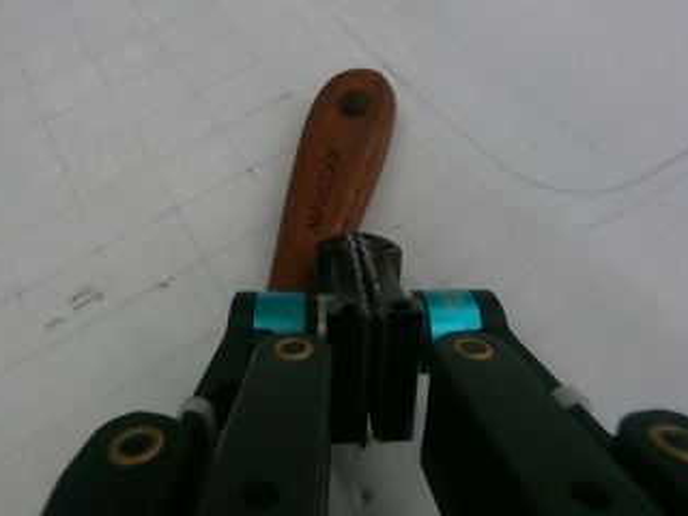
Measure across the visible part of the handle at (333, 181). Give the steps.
Real span ≈ 2.1 cm
Edge pixels: (294, 172), (373, 192)
Span in the image = sqrt((373 - 294)^2 + (192 - 172)^2) = 81 px
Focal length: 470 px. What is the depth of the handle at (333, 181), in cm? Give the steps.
Depth = focal length * real span / span in the image = 470 * 2.1 / 81 = 12.2 cm
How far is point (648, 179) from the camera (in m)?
0.12
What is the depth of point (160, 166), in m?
0.14
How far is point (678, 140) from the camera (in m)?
0.12
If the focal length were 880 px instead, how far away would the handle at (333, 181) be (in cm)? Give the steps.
Depth = focal length * real span / span in the image = 880 * 2.1 / 81 = 22.8 cm
